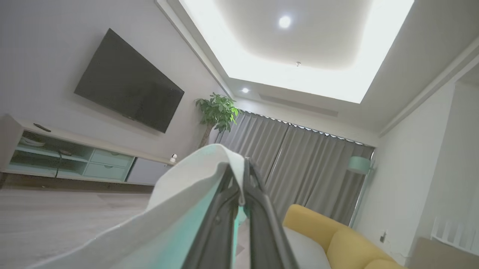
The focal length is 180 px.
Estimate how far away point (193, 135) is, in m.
3.390
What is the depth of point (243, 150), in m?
3.807
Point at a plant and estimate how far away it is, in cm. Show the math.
Position in the image: (216, 110)
Endpoints: (200, 120), (235, 118)
Span in the image = √((235 - 200)² + (120 - 118)²) = 35 px
Real span ≈ 64.3 cm
Distance from the camera = focal length × real span / span in the image = 180 × 64.3 / 35 = 330.7 cm
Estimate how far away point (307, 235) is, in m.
2.354
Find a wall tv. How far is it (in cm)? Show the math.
Position in the image: (127, 93)
Endpoints: (90, 60), (178, 104)
Span in the image = √((178 - 90)² + (104 - 60)²) = 98 px
Real span ≈ 115.8 cm
Distance from the camera = focal length × real span / span in the image = 180 × 115.8 / 98 = 212.7 cm
